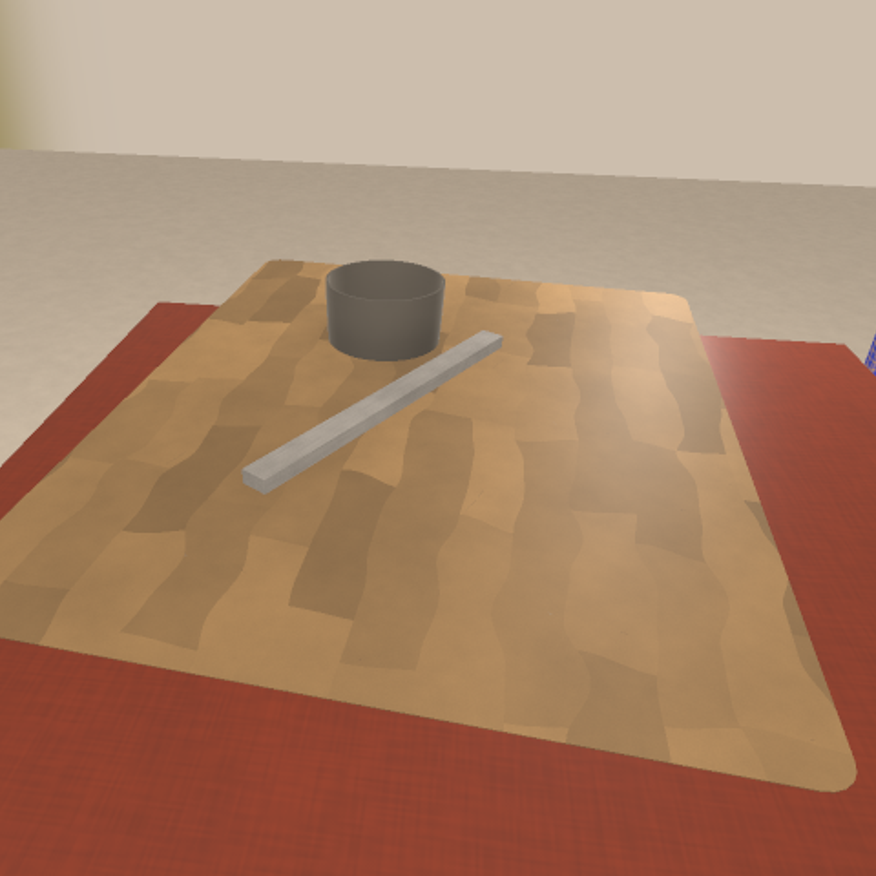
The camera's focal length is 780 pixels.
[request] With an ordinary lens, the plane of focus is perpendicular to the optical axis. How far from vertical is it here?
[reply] Around 31 deg.
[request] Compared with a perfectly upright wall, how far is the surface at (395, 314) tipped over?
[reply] Around 1 deg.
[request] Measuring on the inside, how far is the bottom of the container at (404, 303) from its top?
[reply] Around 2.0 in.
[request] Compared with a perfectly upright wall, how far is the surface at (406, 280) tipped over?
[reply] Around 2 deg.
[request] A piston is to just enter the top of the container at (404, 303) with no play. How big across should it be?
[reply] Around 3.7 in.
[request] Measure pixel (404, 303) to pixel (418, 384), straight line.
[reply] Around 2.8 in.
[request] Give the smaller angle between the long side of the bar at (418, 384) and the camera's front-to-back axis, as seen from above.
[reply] Around 32 deg.
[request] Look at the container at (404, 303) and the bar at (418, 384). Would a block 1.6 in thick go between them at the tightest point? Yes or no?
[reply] No.
